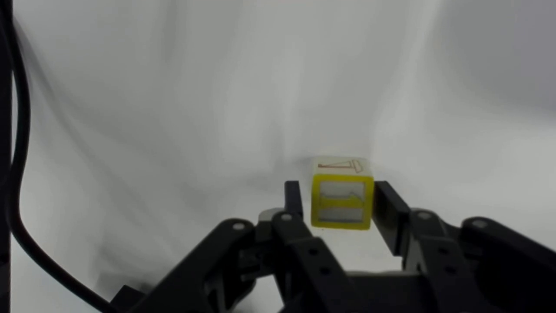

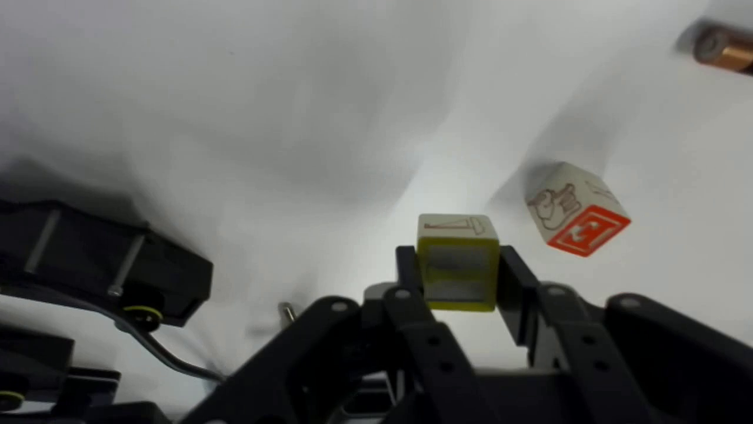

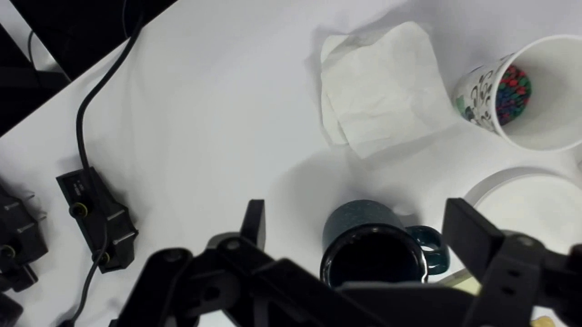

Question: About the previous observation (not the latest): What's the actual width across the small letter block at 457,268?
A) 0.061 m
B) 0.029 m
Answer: B) 0.029 m

